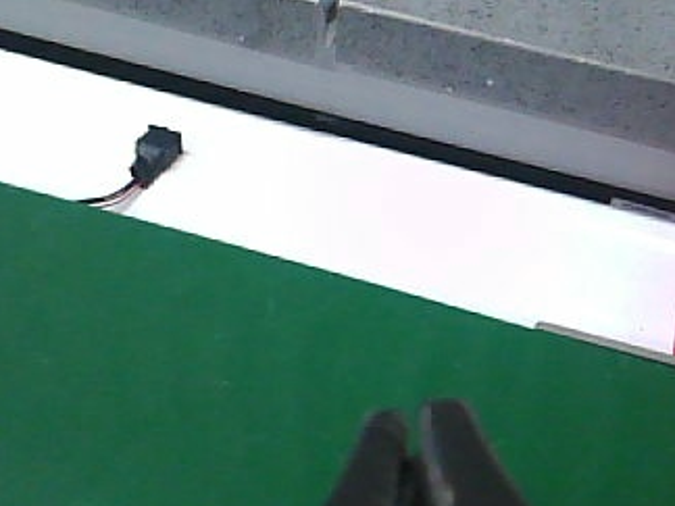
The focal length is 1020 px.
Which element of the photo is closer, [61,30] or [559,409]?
[559,409]

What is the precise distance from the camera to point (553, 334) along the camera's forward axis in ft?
1.366

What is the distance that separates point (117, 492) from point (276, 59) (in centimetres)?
31.2

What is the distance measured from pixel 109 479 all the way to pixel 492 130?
0.314 meters

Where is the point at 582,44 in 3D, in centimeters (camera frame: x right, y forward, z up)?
(13.0, 53.4, 11.1)

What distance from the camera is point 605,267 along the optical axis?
1.808 ft

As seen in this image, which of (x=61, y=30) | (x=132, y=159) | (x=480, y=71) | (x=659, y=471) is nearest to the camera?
(x=659, y=471)

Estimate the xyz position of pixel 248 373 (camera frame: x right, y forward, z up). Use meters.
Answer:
(-0.033, 0.397, -0.046)

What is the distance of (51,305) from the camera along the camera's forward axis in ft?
1.375

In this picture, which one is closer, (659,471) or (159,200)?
(659,471)

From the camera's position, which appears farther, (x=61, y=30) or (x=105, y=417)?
(x=61, y=30)

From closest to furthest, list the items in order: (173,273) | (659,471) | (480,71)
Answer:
(659,471), (173,273), (480,71)

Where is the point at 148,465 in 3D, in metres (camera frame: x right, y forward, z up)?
(-0.065, 0.367, -0.074)

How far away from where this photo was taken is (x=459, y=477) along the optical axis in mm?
96

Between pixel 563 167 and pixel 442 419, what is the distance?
490 mm

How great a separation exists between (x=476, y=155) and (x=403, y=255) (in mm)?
93

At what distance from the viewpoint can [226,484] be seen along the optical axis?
362 mm

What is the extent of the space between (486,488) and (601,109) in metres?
0.467

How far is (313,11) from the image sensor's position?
560mm

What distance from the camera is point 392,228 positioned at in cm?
56.7

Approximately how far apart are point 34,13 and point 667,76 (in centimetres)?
38.5

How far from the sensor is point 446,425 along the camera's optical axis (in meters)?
0.111

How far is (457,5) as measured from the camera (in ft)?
1.827
